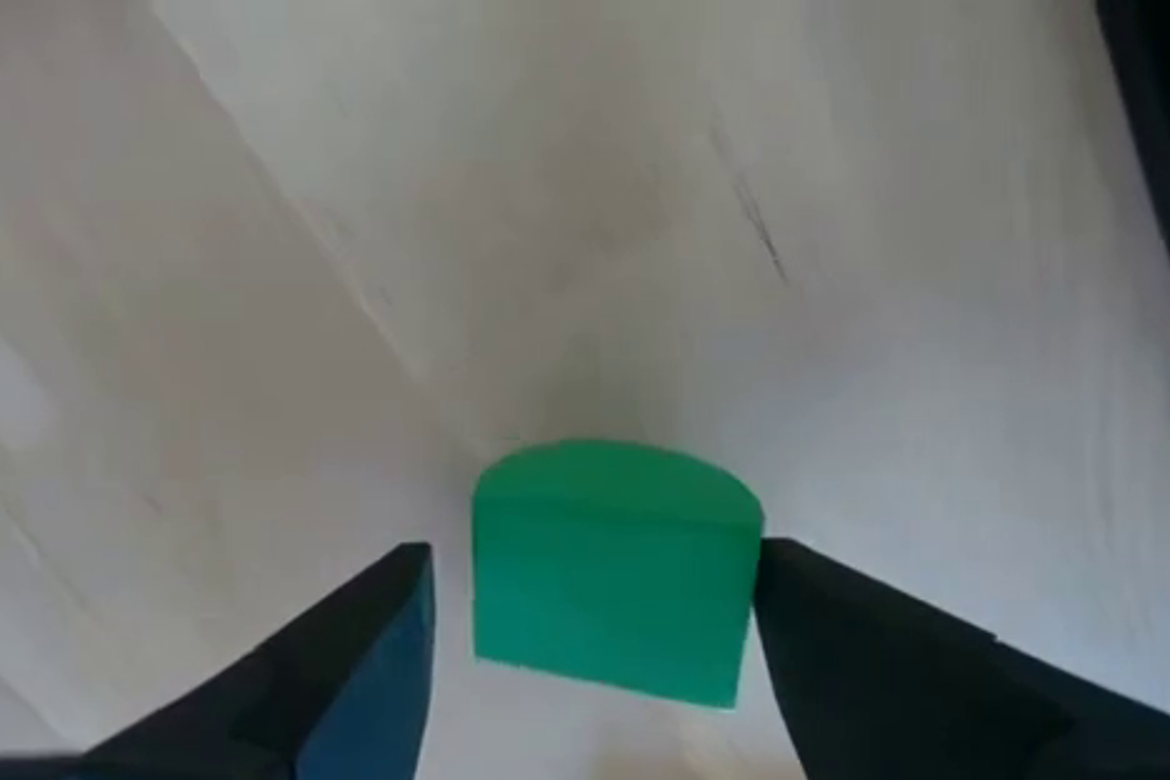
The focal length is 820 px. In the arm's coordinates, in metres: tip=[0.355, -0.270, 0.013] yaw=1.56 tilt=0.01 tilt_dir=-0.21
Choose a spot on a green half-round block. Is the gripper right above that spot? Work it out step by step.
Green half-round block: at (613, 573)
Spot straight below the gripper: (596, 582)
Error right in the picture ≈ 0.002 m
Error up in the picture ≈ 0.001 m
Picture right, in the arm's axes = (cos(yaw), sin(yaw)) = (cos(1.56), sin(1.56)) = (0.011, 1.000)
Picture up, in the arm's axes = (-sin(yaw), cos(yaw)) = (-1.000, 0.011)
Move = error right × picture right + error up × picture up = 0.002 × (0.011, 1.000) + 0.001 × (-1.000, 0.011) = (-0.001, 0.002) m
Target = tip + move = (0.355, -0.270) + (-0.001, 0.002) = (0.354, -0.268) m
Distance to move = √((-0.001)² + 0.002²) = 0.002 m
Lined up (within 0.02 m)? 0.002 < 0.02, so yes
